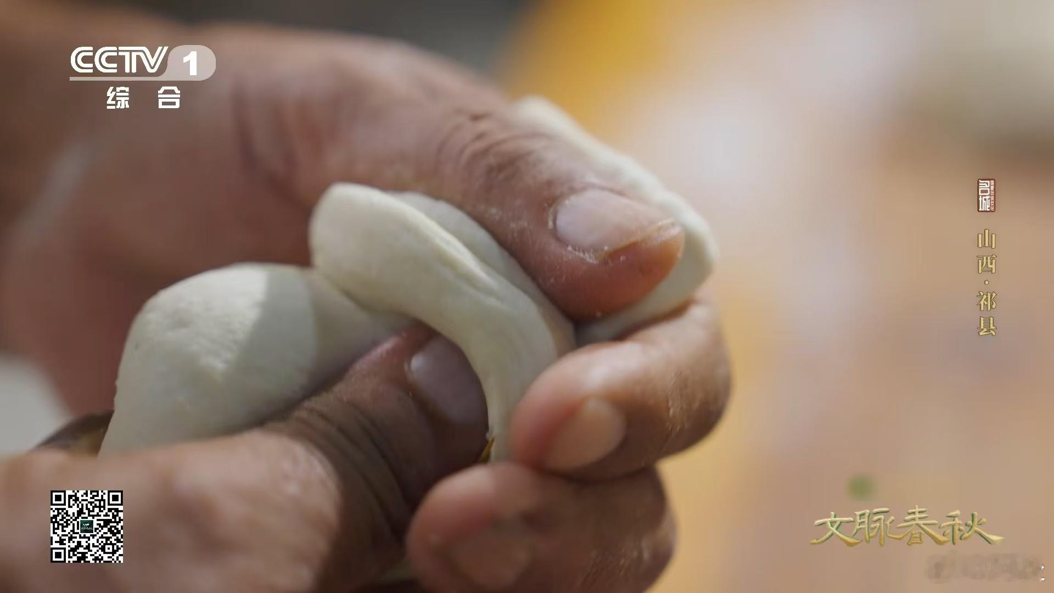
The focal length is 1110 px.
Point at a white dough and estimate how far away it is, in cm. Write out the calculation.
Position in the image: (366, 302)
Edges: (117, 382), (703, 222)
Size in the image = √((703 - 117)² + (382 - 222)²) = 607 px
Physical size ≈ 9.5 cm
Distance from the camera = focal length × physical size / size in the image = 1110 × 9.5 / 607 = 17.4 cm
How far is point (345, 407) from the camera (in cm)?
17.1
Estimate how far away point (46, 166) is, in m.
0.261
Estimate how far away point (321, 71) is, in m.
0.264
